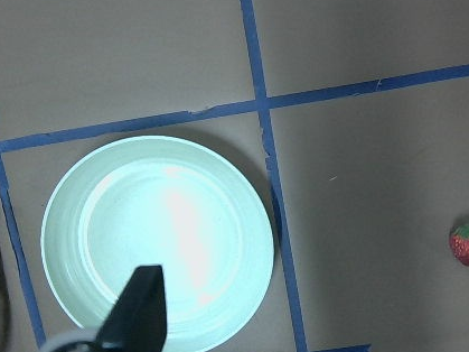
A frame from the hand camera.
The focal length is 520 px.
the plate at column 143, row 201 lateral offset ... Left by 139mm
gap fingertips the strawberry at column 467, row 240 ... 314mm
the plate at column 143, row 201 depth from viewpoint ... 456mm
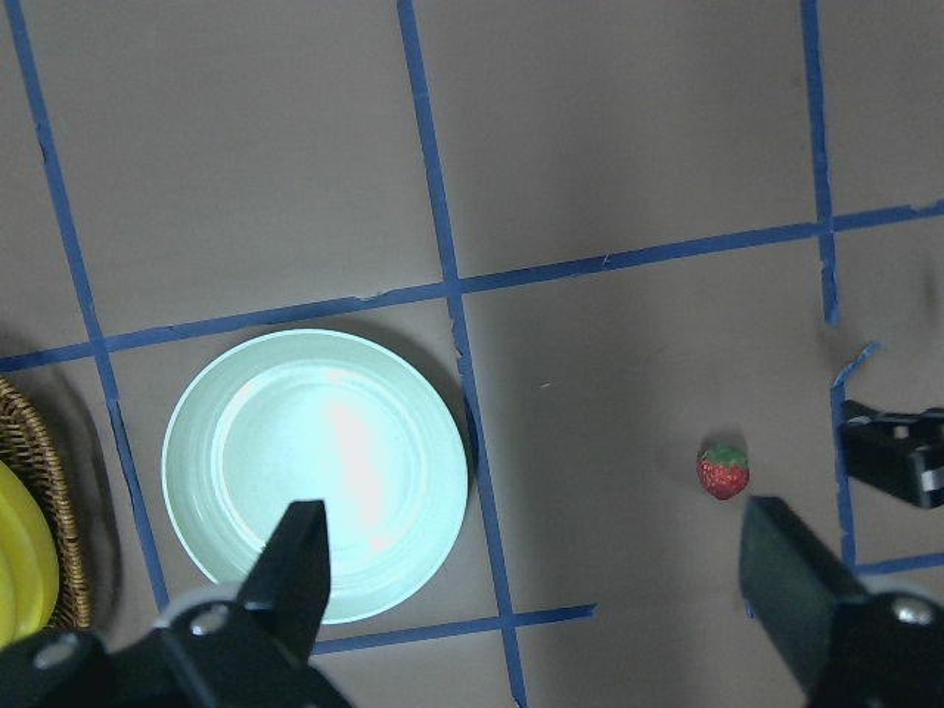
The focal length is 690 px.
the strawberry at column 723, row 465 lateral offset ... Right by 135mm
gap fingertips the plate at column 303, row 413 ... 325mm
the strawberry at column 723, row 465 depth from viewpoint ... 438mm
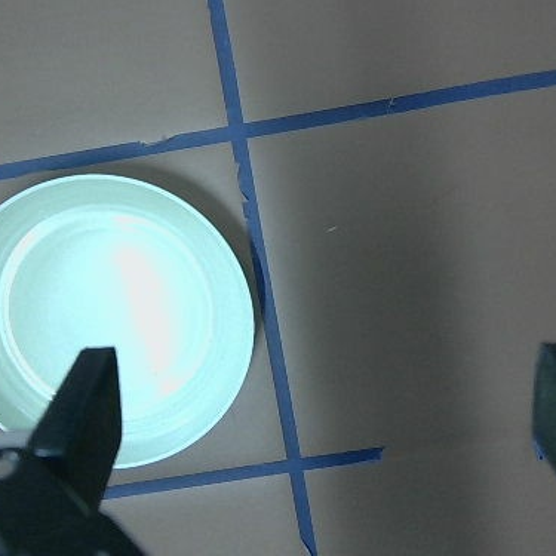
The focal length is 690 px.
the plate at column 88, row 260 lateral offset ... Left by 142mm
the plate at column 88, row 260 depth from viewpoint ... 458mm
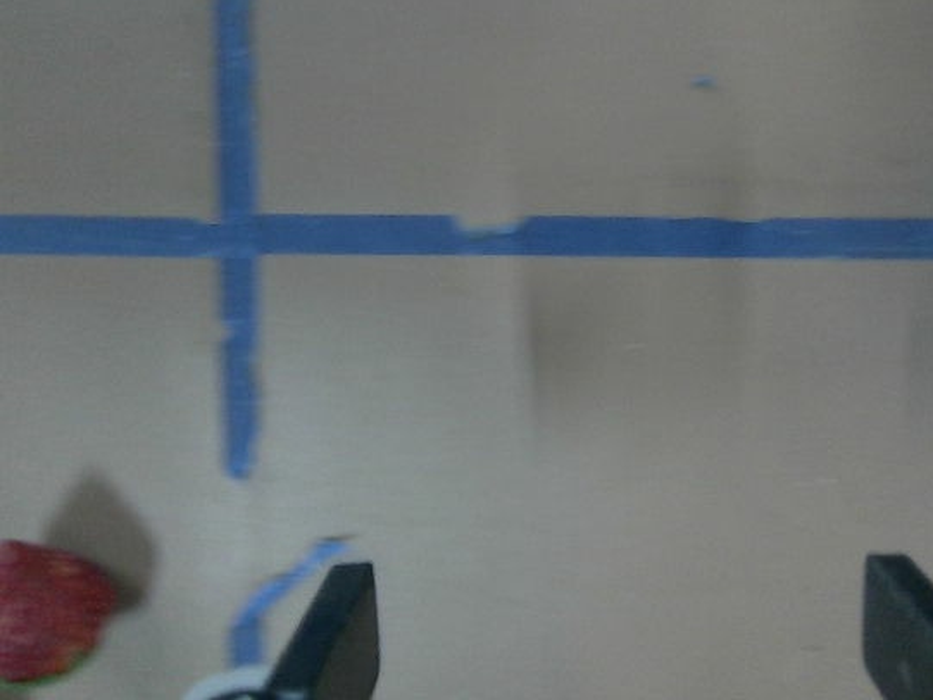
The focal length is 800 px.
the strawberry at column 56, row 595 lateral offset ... Left by 130mm
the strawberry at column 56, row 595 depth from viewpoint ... 188mm
